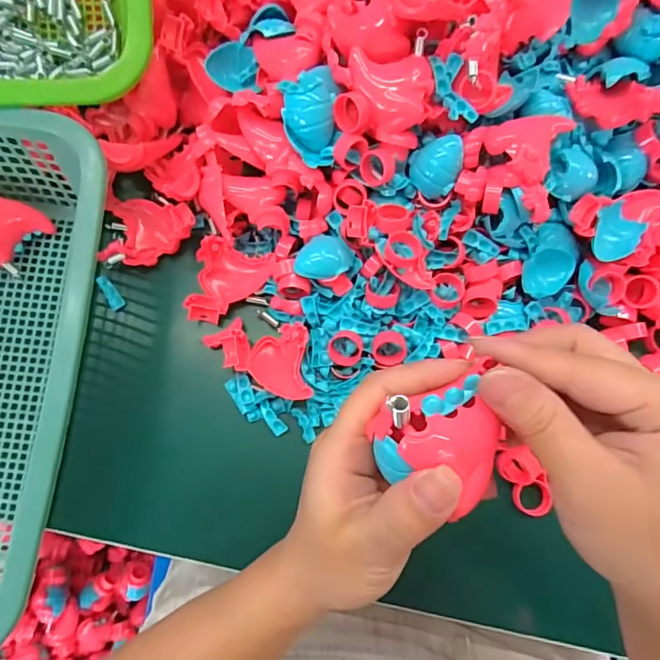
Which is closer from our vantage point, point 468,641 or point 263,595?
point 263,595

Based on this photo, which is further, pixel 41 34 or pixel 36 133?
pixel 41 34

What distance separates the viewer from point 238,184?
38.0 centimetres

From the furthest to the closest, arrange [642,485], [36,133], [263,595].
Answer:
[36,133]
[263,595]
[642,485]

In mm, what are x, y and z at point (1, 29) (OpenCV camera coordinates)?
(-262, -240, 389)

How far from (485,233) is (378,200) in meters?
0.085

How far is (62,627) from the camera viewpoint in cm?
68.6

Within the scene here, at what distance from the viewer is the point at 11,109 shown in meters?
0.331

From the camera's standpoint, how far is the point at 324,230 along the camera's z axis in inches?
14.97

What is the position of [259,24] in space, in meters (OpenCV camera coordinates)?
(-0.054, -0.232, 0.370)

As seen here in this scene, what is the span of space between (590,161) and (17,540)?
1.491 ft

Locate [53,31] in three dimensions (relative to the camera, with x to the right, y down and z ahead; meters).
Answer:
(-0.228, -0.246, 0.402)

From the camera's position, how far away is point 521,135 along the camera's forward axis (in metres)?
0.334

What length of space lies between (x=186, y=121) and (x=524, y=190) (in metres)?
0.280

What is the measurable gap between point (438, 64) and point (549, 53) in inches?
3.34

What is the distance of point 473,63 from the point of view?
1.087 feet

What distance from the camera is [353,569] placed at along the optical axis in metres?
0.208

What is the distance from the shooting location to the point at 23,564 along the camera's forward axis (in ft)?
0.923

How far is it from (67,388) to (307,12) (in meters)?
0.308

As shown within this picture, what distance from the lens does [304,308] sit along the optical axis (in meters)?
0.375

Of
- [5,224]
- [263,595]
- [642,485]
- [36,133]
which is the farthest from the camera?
[5,224]

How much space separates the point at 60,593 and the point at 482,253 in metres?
0.736

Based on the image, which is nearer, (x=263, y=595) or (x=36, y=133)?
(x=263, y=595)
